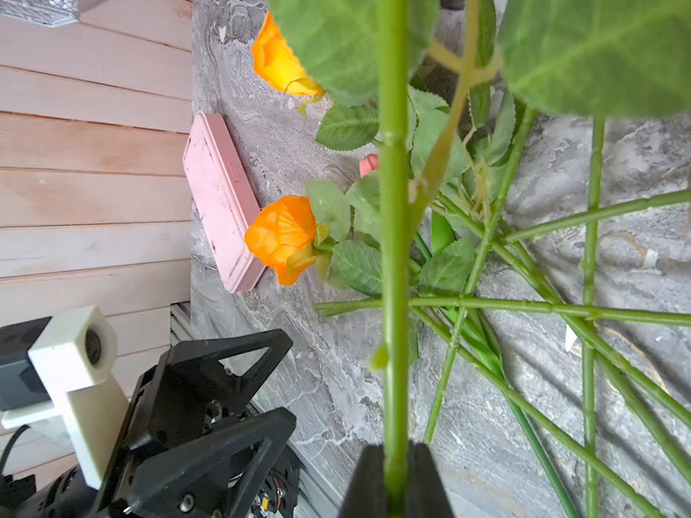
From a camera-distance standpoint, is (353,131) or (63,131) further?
(63,131)

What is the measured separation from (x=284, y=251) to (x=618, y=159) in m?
0.240

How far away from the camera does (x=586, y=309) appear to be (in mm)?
175

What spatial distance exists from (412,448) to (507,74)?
76 millimetres

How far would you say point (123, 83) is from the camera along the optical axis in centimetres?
61.0

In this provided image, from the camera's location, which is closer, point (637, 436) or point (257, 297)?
point (637, 436)

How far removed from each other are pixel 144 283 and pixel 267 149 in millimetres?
399

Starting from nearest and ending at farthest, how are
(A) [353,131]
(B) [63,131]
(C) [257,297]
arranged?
1. (A) [353,131]
2. (C) [257,297]
3. (B) [63,131]

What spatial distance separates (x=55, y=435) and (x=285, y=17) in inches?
10.02

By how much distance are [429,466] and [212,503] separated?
0.192 metres

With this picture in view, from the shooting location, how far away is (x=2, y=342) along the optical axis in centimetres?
21.5

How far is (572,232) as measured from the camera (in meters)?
0.187

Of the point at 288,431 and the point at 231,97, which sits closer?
the point at 288,431

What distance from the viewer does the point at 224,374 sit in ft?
1.017

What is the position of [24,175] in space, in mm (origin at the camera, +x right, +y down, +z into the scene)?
(-419, -106, 577)

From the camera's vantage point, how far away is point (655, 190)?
0.156 meters

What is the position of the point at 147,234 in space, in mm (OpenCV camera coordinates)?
(-316, -39, 687)

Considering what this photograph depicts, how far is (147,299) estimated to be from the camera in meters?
0.716

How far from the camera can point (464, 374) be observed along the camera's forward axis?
252 mm

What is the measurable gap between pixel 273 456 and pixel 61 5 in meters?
0.521

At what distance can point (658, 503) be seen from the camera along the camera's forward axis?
170mm

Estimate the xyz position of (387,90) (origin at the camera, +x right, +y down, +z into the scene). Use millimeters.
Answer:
(7, -26, 64)

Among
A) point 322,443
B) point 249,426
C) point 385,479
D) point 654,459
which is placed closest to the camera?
point 385,479
